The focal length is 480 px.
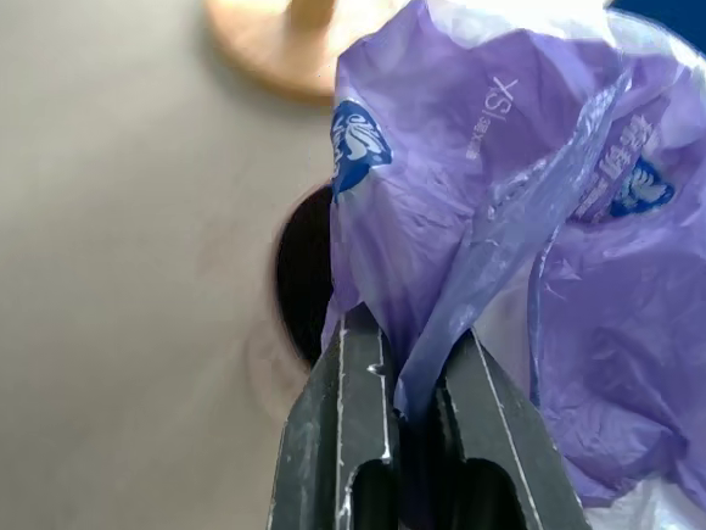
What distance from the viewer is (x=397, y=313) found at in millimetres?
81

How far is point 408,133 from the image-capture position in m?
0.117

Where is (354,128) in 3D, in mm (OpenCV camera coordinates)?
(0, -31, 109)

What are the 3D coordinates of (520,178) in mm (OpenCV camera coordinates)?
(29, -15, 85)

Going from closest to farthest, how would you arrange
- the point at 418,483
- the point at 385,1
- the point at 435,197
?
the point at 418,483 < the point at 435,197 < the point at 385,1

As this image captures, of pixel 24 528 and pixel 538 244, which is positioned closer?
pixel 538 244

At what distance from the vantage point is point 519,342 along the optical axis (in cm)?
9.7

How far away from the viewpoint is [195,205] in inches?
9.13

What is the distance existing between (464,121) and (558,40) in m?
0.028

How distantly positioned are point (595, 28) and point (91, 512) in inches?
8.67

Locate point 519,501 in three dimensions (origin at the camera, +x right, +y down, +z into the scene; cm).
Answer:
(1.9, 2.7, 5.5)

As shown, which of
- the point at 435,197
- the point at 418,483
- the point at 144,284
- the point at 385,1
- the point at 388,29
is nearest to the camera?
the point at 418,483

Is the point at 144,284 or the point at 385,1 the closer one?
the point at 144,284

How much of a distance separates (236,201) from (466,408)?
19.6 centimetres

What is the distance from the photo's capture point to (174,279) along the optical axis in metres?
0.215

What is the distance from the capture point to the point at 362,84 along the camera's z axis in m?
0.127

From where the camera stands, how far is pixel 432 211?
0.093 m

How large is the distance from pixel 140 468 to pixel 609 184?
18.7 cm

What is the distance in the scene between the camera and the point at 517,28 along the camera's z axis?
4.53 inches

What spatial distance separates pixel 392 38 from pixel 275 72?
154 millimetres

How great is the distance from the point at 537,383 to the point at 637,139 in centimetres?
7.1

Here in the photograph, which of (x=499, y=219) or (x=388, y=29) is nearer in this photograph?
(x=499, y=219)

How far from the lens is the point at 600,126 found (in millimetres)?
98
